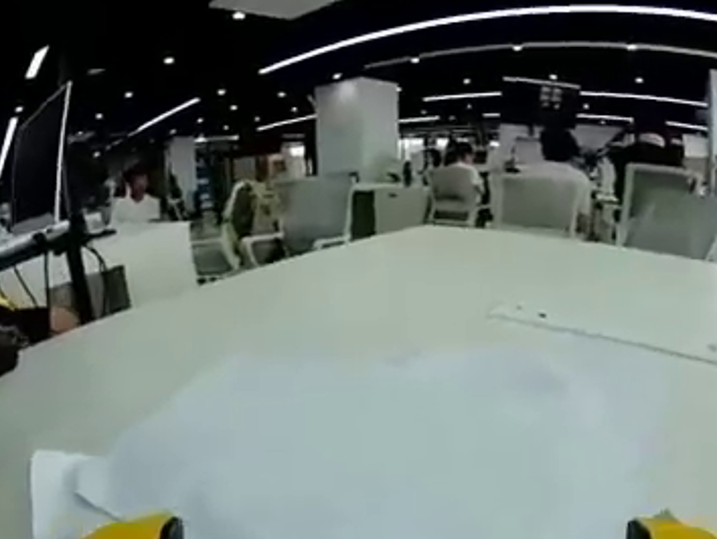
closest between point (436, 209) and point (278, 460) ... Point (278, 460)
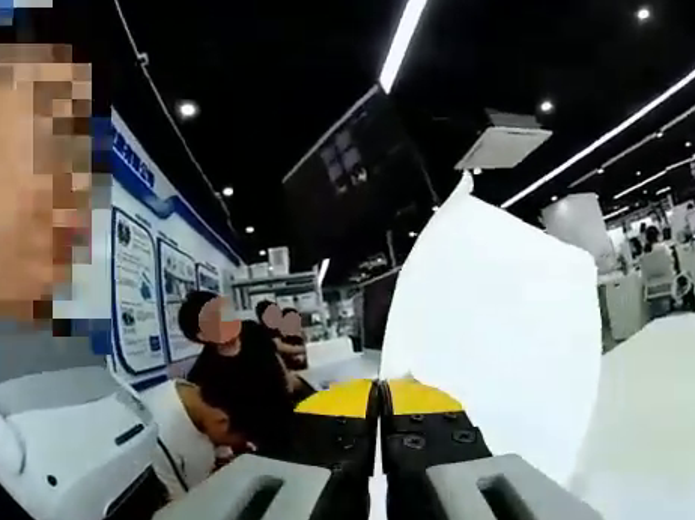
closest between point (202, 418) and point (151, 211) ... Point (202, 418)
